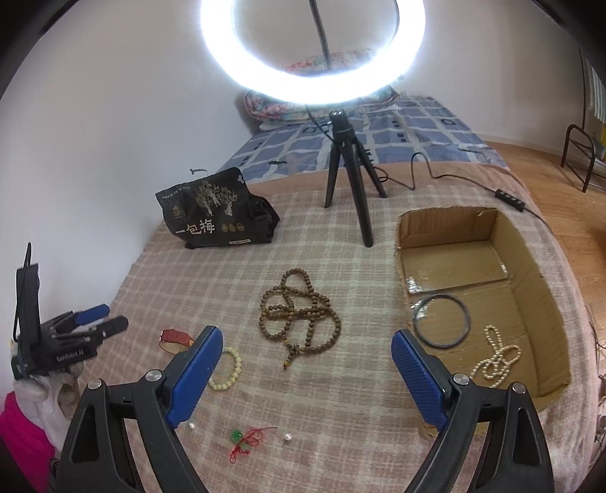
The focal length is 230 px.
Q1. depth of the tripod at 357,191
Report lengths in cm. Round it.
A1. 32 cm

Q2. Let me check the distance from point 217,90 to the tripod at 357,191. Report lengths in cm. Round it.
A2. 93 cm

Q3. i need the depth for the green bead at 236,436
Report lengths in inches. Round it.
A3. 8 in

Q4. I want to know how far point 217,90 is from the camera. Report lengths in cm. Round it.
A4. 78 cm

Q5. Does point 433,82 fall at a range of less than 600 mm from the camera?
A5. no

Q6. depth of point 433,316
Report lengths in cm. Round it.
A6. 24 cm

